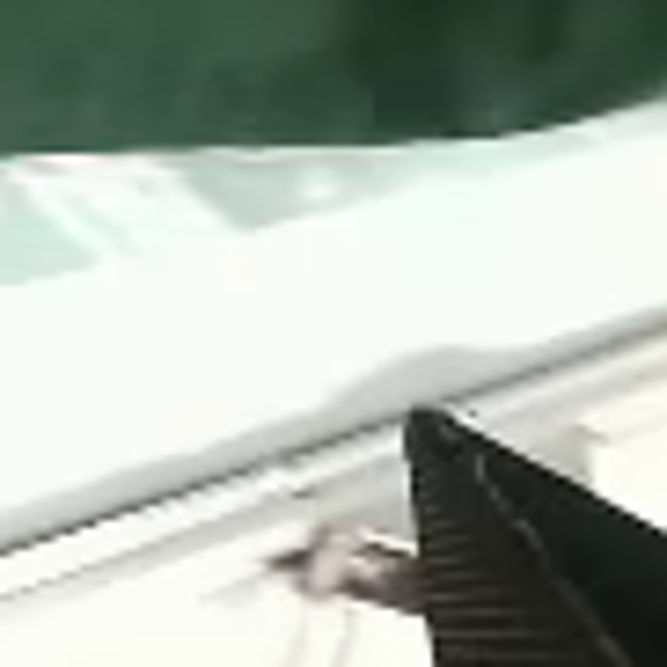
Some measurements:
Is the point at x=370, y=260 less than 20 cm out from the lens?
no
Measure how far the point at x=194, y=428 and the point at x=245, y=656 are from each other. I need it in cm. No need to be exact.
8 cm
Is the point at x=245, y=656 more in the foreground than the point at x=194, y=428?
no
What's the camera depth reading for the point at x=575, y=238 in cm? No need to be exact.
36 cm
